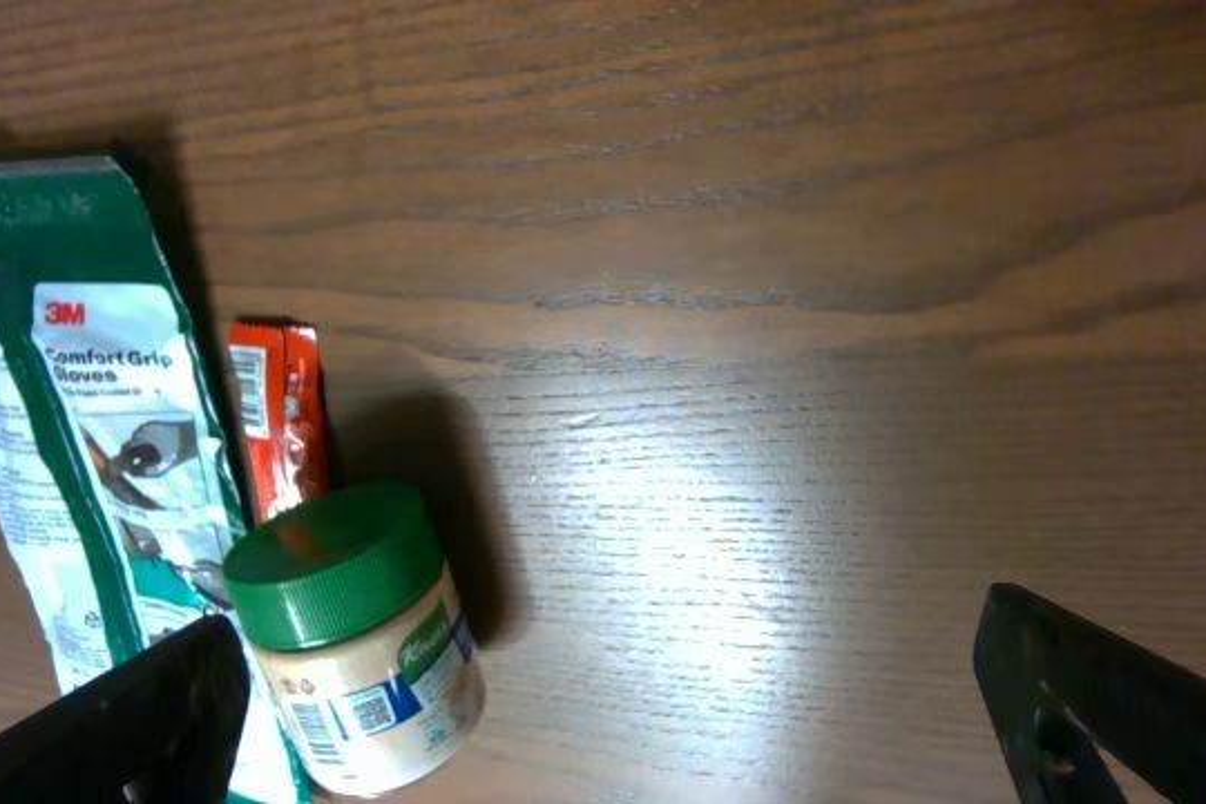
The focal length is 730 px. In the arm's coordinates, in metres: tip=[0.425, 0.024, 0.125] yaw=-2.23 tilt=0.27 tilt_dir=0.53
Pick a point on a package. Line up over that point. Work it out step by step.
Package: at (34, 266)
Going straight down, the gripper lands at: (705, 374)
Offset right in the image ≈ -0.236 m
Offset up in the image ≈ 0.026 m
Image right, in the arm's axes = (cos(yaw), sin(yaw)) = (cos(-2.23), sin(-2.23)) = (-0.612, -0.790)
Image up, in the arm's axes = (-sin(yaw), cos(yaw)) = (0.790, -0.612)
Move = offset right * image right + offset up * image up = -0.236 * (-0.612, -0.790) + 0.026 * (0.790, -0.612) = (0.165, 0.171) m
Goal = tip + move = (0.425, 0.024) + (0.165, 0.171) = (0.590, 0.195) m
Distance to move = sqrt(0.165^2 + 0.171^2) = 0.238 m
Lined up before moving (within 0.02 m)? 0.238 >= 0.02, so no
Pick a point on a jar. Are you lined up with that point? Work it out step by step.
Jar: at (338, 572)
Going straight down, the gripper lands at: (705, 374)
Offset right in the image ≈ -0.099 m
Offset up in the image ≈ -0.052 m
Image right, in the arm's axes = (cos(yaw), sin(yaw)) = (cos(-2.23), sin(-2.23)) = (-0.612, -0.790)
Image up, in the arm's axes = (-sin(yaw), cos(yaw)) = (0.790, -0.612)
Move = offset right * image right + offset up * image up = -0.099 * (-0.612, -0.790) + (-0.052) * (0.790, -0.612) = (0.020, 0.110) m
Goal = tip + move = (0.425, 0.024) + (0.020, 0.110) = (0.445, 0.134) m
Distance to move = sqrt(0.020^2 + 0.110^2) = 0.112 m
Lined up (within 0.02 m)? 0.112 >= 0.02, so no
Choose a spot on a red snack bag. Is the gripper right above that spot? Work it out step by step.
Red snack bag: at (273, 347)
Going straight down, the gripper lands at: (705, 374)
Offset right in the image ≈ -0.150 m
Offset up in the image ≈ -0.001 m
Image right, in the arm's axes = (cos(yaw), sin(yaw)) = (cos(-2.23), sin(-2.23)) = (-0.612, -0.790)
Image up, in the arm's axes = (-sin(yaw), cos(yaw)) = (0.790, -0.612)
Move = offset right * image right + offset up * image up = -0.150 * (-0.612, -0.790) + (-0.001) * (0.790, -0.612) = (0.091, 0.119) m
Goal = tip + move = (0.425, 0.024) + (0.091, 0.119) = (0.516, 0.143) m
Distance to move = sqrt(0.091^2 + 0.119^2) = 0.150 m
Lined up (within 0.02 m)? 0.150 >= 0.02, so no
